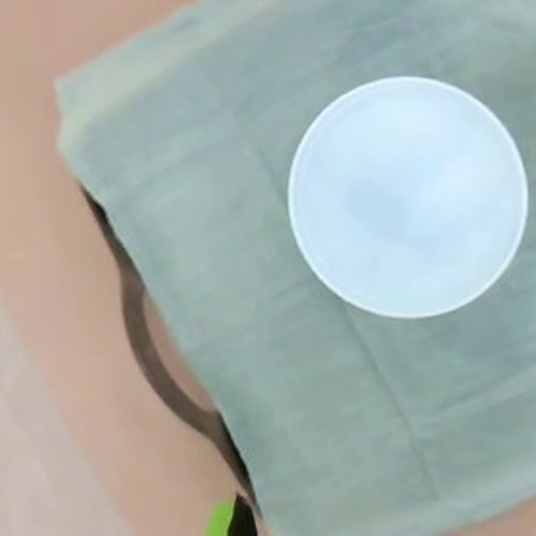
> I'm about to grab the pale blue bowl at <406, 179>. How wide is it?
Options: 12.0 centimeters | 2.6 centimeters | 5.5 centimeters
12.0 centimeters
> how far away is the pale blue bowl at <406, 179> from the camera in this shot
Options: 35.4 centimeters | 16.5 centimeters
35.4 centimeters
